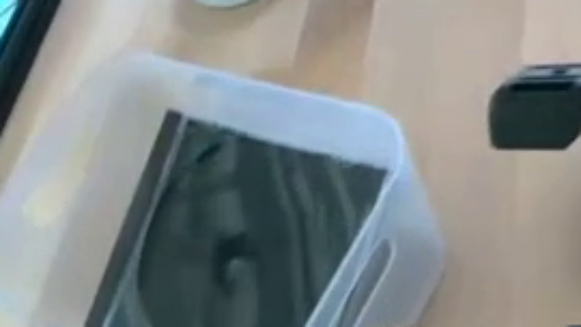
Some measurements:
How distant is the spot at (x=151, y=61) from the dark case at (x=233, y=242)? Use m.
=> approx. 0.101 metres
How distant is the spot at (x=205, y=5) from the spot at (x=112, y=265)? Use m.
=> approx. 0.201 metres
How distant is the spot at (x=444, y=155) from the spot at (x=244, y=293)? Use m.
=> approx. 0.122 metres
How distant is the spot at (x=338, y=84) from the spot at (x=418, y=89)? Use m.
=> approx. 0.052 metres
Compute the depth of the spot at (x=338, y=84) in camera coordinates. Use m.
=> approx. 0.411 metres
